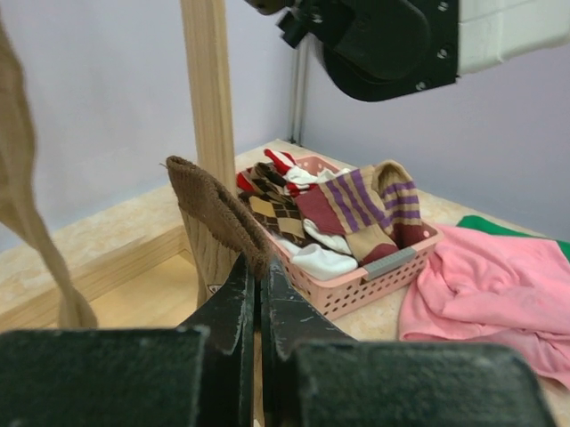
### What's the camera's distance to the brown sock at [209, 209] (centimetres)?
14 cm

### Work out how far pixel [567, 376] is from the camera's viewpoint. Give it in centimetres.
42 cm

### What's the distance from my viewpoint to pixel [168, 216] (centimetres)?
66 cm

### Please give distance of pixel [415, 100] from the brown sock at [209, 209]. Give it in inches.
30 in

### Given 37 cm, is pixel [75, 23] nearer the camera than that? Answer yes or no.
no

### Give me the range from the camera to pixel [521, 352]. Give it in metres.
0.45 m

